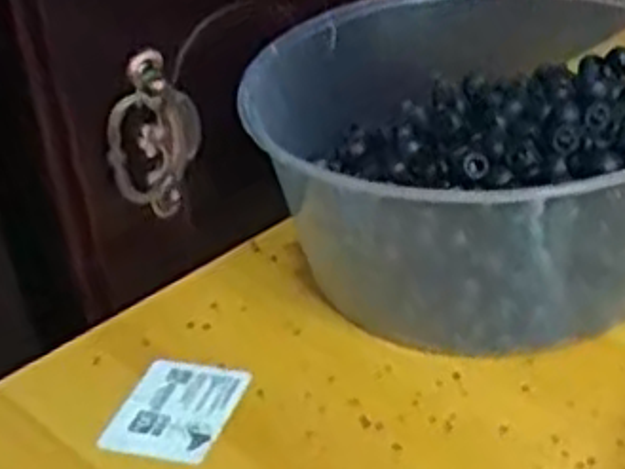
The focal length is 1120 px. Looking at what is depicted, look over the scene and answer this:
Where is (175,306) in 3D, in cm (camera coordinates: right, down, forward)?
(-6.9, 3.6, 56.7)

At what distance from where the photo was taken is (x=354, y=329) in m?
0.525

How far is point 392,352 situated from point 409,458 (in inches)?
2.68

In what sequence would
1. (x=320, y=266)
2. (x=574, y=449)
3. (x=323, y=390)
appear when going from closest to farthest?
(x=574, y=449), (x=323, y=390), (x=320, y=266)

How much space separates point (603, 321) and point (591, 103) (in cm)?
10.3

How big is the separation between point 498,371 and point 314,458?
9.1 centimetres

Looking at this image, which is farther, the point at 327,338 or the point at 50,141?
the point at 50,141

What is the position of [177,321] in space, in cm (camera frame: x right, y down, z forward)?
(-6.6, 4.3, 55.4)

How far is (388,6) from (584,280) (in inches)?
7.64

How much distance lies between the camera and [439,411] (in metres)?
0.478

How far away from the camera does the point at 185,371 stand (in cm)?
51.5

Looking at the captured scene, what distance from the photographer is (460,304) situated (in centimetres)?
48.7

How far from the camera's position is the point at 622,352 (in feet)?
1.610

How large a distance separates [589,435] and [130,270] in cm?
35.1

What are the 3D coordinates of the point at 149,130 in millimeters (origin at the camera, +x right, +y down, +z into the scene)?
(-84, -54, 577)

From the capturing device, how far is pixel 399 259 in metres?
0.506

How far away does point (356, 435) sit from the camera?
18.62 inches

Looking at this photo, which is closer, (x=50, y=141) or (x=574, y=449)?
(x=574, y=449)

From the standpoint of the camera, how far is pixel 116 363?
0.530 m

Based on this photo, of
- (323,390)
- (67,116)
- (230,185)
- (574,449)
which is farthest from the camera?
(230,185)

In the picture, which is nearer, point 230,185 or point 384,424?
point 384,424

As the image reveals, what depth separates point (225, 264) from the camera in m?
0.596

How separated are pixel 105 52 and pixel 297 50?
0.385 feet
